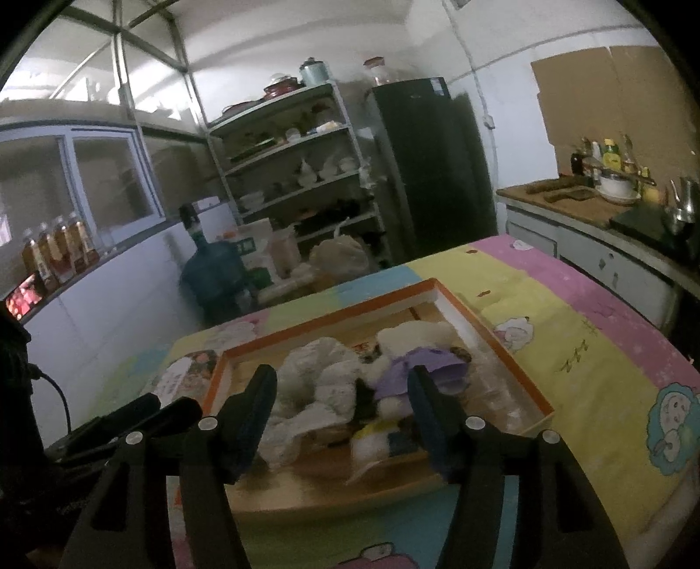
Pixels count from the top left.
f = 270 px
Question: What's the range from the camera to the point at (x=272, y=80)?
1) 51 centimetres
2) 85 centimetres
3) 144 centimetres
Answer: 3)

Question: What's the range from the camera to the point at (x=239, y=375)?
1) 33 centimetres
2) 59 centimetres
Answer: 1)

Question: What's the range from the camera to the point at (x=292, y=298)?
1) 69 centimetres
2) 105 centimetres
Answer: 2)

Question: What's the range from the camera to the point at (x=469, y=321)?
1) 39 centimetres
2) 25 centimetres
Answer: 2)

